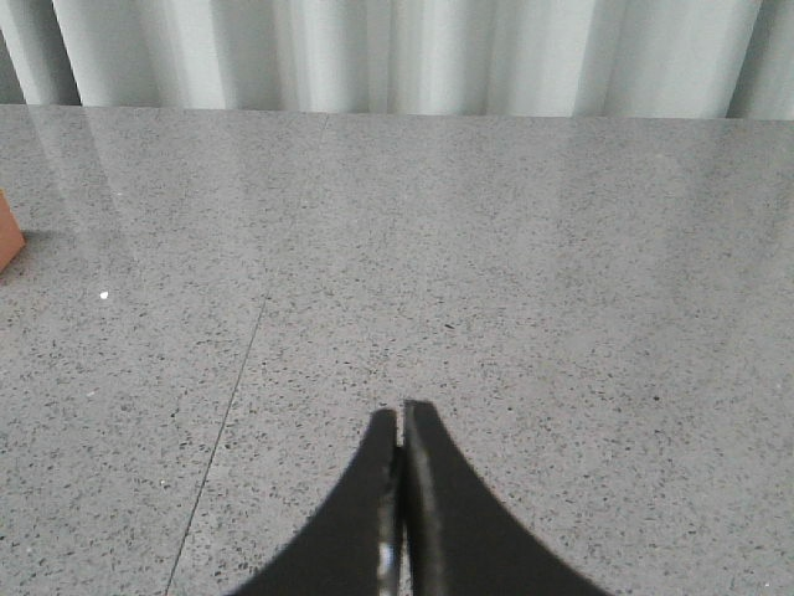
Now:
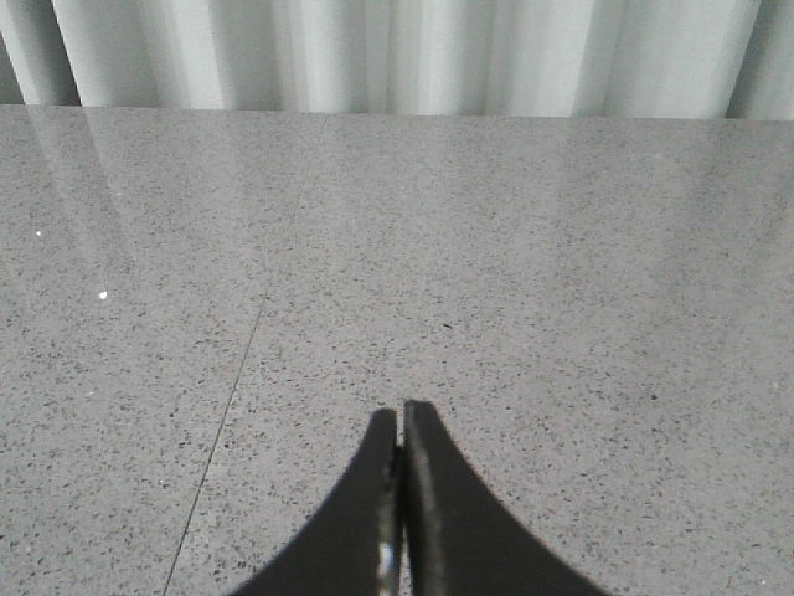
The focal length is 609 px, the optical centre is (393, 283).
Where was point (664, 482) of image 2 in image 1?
[667, 483]
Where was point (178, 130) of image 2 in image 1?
[178, 130]
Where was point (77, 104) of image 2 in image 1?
[78, 104]
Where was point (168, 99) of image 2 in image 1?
[168, 99]
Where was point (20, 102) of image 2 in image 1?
[21, 102]
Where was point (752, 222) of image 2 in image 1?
[754, 223]
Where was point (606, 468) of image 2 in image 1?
[608, 470]
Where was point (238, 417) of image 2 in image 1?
[239, 418]
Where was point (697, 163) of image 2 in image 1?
[699, 163]
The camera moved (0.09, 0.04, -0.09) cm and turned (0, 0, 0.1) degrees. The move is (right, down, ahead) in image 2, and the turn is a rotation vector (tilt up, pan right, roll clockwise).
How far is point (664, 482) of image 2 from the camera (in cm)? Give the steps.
In image 1: (667, 483)
Lens distortion: small
With the camera's turn undone = (667, 483) rotated by (0, 0, -0.1) degrees = (667, 483)
Parallax in x = 667 - 664 = 3 px, too small to triangulate
Depth ≈ 30.2 cm
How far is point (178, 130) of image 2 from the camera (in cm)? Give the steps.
In image 1: (178, 130)
Lens distortion: small
With the camera's turn undone = (178, 130) rotated by (0, 0, -0.1) degrees = (178, 130)
Parallax in x = 178 - 178 = 0 px, too small to triangulate
Depth ≈ 64.0 cm
